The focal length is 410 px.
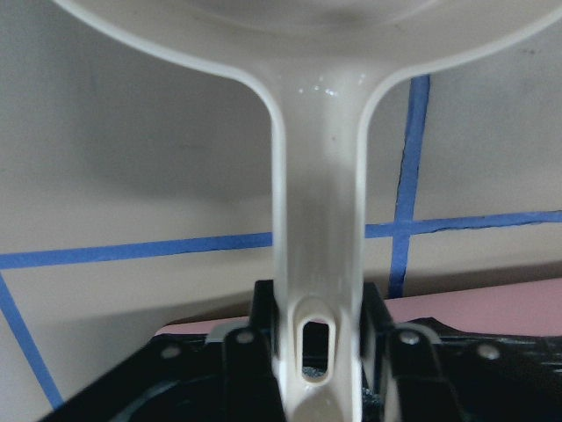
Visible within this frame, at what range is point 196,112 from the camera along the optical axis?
7.52 inches

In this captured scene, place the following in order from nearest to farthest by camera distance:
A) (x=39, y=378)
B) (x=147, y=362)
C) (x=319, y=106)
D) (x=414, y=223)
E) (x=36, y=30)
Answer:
(x=147, y=362) → (x=319, y=106) → (x=36, y=30) → (x=414, y=223) → (x=39, y=378)

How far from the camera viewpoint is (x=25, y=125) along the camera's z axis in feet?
0.612

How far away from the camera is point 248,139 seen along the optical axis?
0.198 metres

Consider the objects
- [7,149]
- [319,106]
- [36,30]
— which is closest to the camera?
[319,106]

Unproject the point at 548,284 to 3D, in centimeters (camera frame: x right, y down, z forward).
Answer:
(16.0, 4.5, 24.6)

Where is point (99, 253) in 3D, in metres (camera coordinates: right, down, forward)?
(-0.099, 0.023, 0.217)

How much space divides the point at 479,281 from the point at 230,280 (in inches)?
5.92

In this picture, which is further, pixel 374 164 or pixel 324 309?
pixel 374 164

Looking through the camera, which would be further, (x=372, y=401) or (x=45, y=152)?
(x=45, y=152)

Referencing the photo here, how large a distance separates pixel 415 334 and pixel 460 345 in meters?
0.011

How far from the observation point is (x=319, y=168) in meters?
0.144

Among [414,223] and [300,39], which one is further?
[414,223]

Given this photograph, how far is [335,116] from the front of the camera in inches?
5.53

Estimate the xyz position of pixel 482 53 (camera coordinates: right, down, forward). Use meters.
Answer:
(0.069, -0.055, 0.142)

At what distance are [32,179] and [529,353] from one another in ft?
0.835

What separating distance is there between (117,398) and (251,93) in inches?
5.58

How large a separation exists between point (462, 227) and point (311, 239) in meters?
0.121

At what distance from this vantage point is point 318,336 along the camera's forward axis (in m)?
0.152

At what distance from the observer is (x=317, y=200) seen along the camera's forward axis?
0.480 feet

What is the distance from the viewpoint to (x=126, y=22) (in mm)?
130

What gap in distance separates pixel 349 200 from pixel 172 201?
0.102 metres

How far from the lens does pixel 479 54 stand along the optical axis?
5.60 inches
